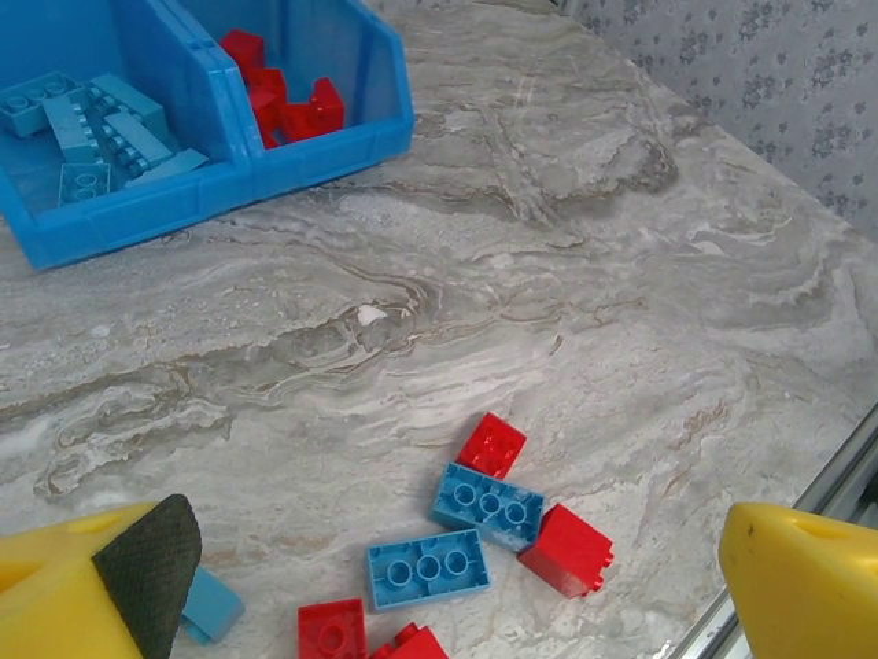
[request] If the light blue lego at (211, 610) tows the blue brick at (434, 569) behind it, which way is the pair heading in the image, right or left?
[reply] Left
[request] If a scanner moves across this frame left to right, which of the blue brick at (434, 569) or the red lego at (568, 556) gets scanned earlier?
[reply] The blue brick
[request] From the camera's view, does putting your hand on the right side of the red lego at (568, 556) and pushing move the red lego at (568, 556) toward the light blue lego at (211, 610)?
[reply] Yes
